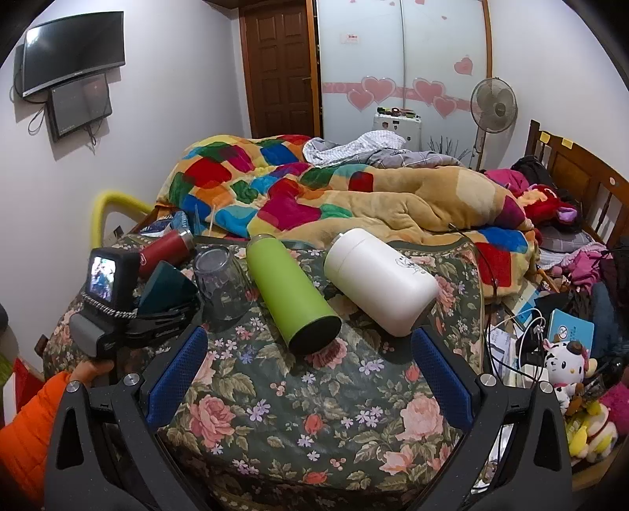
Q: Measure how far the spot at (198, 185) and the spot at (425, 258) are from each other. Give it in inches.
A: approximately 27.3 inches
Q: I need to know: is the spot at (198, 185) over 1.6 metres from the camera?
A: no
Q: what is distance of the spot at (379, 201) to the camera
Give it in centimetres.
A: approximately 63.4 centimetres
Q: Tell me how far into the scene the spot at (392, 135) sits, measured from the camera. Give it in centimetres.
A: approximately 94.0 centimetres
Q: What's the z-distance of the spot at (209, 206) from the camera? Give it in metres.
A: approximately 0.678 metres
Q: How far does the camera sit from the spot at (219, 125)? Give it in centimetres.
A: approximately 210.7 centimetres
